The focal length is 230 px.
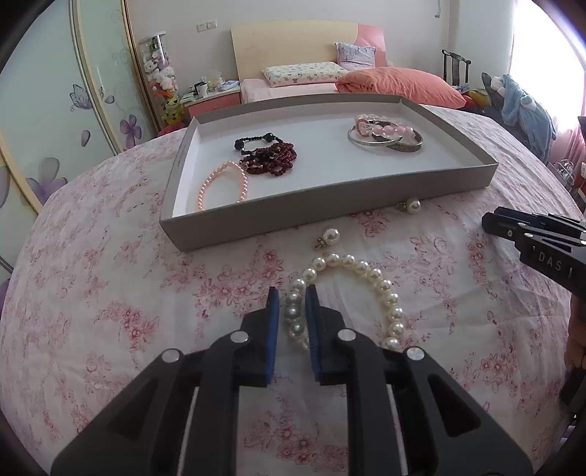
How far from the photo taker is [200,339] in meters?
0.114

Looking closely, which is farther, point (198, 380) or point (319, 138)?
point (319, 138)

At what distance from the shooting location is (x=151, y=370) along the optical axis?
0.182 ft

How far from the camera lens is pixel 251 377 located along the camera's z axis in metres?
0.065

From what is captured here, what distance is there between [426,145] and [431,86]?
113.6 cm

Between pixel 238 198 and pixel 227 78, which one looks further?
pixel 227 78

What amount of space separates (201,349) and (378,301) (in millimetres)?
107

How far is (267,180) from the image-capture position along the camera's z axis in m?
0.196

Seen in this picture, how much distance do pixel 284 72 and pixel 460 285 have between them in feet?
6.014

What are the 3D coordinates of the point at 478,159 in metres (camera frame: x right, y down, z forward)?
(0.221, -0.094, 0.185)

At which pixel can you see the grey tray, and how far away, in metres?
(330, 214), 0.159 metres

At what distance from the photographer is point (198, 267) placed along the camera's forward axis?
0.478ft

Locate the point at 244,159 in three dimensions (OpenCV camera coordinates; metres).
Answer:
(-0.047, -0.078, 0.210)

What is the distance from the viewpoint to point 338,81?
1.226m

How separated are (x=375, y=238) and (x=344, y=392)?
0.103 metres

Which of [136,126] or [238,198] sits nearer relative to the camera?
[238,198]

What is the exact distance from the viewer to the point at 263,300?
0.129 meters

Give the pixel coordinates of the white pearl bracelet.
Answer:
[361,289]

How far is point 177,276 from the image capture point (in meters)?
0.142
